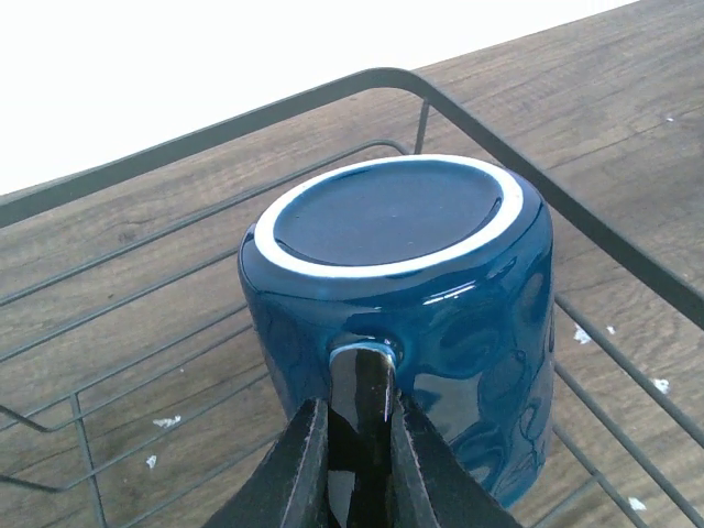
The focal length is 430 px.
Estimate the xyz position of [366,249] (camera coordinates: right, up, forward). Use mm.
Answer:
(2, 4, 102)

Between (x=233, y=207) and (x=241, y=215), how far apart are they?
0.01m

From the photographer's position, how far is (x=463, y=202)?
111 millimetres

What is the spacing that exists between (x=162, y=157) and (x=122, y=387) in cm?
13.3

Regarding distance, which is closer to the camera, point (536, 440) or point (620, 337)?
point (536, 440)

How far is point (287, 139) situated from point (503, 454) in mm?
307

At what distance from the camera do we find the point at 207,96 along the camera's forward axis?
1.142 feet

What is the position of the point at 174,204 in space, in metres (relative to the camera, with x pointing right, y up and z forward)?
(-0.136, 0.048, 0.321)

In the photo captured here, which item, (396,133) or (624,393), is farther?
(396,133)

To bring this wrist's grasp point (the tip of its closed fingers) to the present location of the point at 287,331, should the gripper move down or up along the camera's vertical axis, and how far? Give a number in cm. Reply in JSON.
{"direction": "up", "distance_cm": 2.1}

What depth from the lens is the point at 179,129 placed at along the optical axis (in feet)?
1.18

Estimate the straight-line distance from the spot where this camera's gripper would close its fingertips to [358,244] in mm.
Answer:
41

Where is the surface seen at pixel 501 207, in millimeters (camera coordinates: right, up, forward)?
(35, 15, 104)

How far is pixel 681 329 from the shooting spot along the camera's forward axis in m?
0.24

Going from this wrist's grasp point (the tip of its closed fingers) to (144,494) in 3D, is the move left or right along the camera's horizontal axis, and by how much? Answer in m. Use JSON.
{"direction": "left", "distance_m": 0.104}

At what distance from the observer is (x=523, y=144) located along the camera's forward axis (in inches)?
13.36

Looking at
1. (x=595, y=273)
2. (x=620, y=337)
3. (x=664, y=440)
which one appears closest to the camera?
(x=664, y=440)

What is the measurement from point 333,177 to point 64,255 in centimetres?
25.8

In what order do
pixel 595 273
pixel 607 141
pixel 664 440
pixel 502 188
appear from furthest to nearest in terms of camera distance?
pixel 607 141 > pixel 595 273 > pixel 664 440 > pixel 502 188

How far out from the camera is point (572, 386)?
0.742 feet

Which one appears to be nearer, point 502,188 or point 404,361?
point 404,361

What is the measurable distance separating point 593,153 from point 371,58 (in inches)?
8.03

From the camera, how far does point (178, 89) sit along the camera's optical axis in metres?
0.34

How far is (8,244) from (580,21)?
0.56m

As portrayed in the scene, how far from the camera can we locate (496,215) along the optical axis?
0.335 feet

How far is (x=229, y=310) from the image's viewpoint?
264 mm

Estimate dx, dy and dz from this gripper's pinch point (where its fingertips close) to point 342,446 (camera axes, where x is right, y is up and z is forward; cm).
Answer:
(-0.3, 0.3, -2.0)
